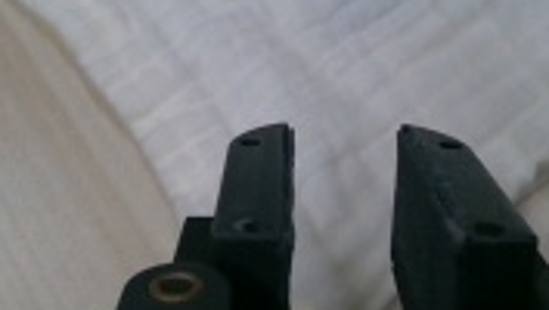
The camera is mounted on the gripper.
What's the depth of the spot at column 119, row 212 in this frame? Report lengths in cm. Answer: Roughly 15 centimetres.
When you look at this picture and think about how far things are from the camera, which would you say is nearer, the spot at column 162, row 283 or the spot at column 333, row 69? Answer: Should be the spot at column 162, row 283.
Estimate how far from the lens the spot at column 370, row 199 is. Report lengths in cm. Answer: It's 14 centimetres away.
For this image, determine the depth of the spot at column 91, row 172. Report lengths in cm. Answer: 16 centimetres from the camera.
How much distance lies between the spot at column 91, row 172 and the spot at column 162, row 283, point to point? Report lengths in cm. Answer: About 9 centimetres, straight-line.
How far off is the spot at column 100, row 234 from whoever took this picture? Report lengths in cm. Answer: It's 15 centimetres away.
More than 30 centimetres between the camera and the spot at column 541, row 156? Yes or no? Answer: No.
